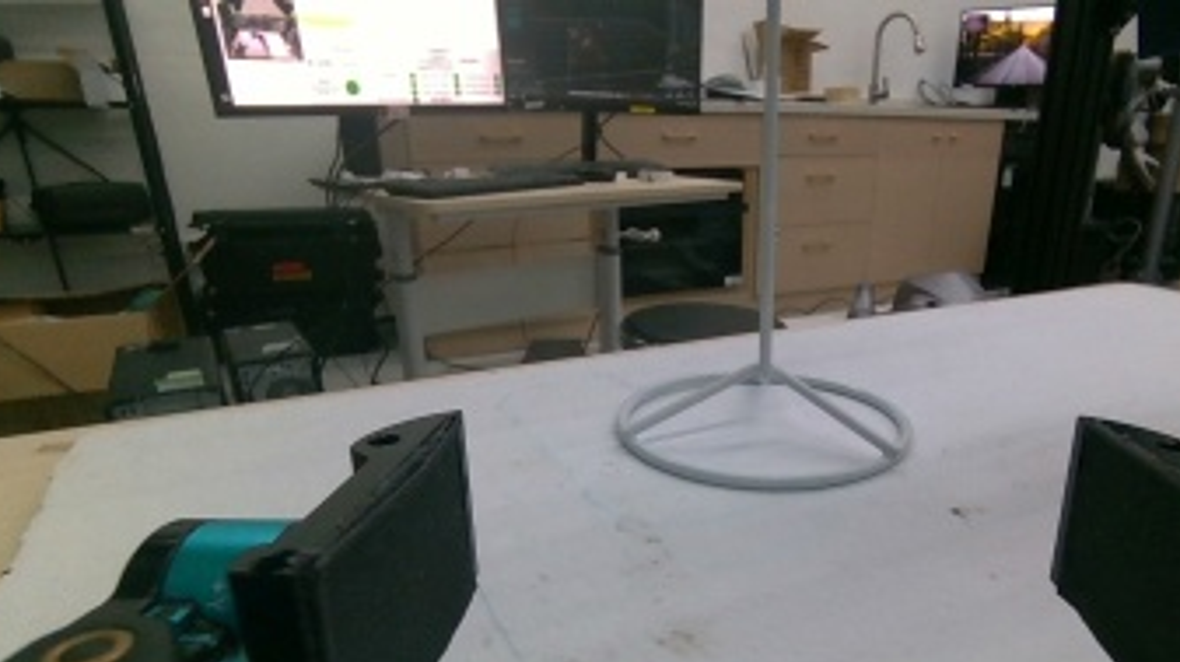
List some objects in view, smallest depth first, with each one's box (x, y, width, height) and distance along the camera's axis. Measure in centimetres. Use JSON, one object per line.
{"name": "black stool", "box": [620, 301, 140, 46], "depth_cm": 147.3}
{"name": "computer monitor", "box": [189, 0, 315, 116], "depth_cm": 149.1}
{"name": "black keyboard", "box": [375, 168, 210, 32], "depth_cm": 156.8}
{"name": "white desk", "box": [368, 175, 374, 203], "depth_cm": 181.5}
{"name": "computer monitor", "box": [497, 0, 207, 112], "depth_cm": 187.7}
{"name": "black storage case", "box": [193, 207, 189, 150], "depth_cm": 255.4}
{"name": "cardboard box", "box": [756, 21, 70, 74], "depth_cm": 290.5}
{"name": "wooden cabinet", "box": [872, 119, 129, 165], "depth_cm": 302.8}

